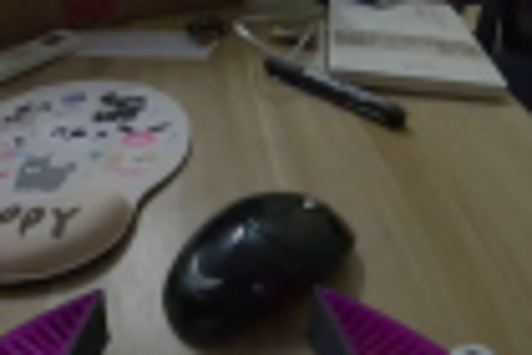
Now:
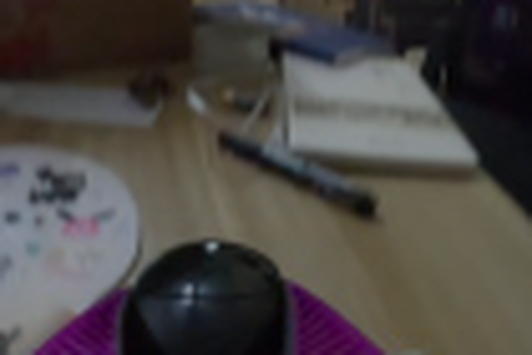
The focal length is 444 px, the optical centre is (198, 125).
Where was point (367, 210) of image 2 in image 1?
[397, 122]
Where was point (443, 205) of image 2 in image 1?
[471, 122]
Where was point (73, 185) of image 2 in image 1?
[134, 106]
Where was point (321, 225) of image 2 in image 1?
[354, 134]
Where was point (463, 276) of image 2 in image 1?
[485, 181]
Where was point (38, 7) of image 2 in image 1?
out of view
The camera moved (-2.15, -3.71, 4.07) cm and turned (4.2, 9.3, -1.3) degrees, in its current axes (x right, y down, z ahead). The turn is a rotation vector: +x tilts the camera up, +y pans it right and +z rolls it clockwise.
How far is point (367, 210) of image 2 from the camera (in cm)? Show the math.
Same point in image 1: (397, 122)
Lens distortion: too large to triangulate
Depth by eye ≈ 29.9 cm
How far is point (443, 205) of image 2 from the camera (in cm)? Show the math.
Same point in image 1: (471, 122)
Lens distortion: too large to triangulate
Depth by eye ≈ 31.1 cm
